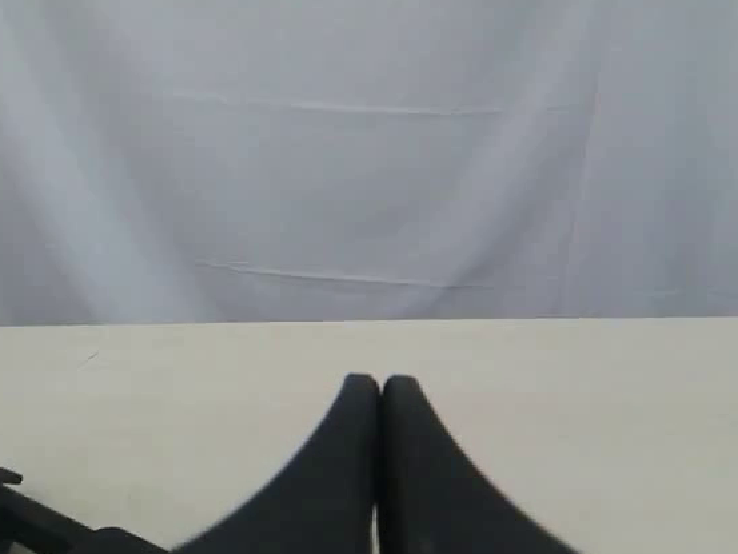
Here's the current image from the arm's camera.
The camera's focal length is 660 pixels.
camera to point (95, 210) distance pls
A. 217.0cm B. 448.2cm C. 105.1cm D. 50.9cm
C
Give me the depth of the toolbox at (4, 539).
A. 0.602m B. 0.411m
B
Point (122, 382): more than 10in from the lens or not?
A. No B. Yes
B
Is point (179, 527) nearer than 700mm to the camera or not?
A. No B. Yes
B
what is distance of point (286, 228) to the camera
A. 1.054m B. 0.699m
A
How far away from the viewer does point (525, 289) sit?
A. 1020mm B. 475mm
A
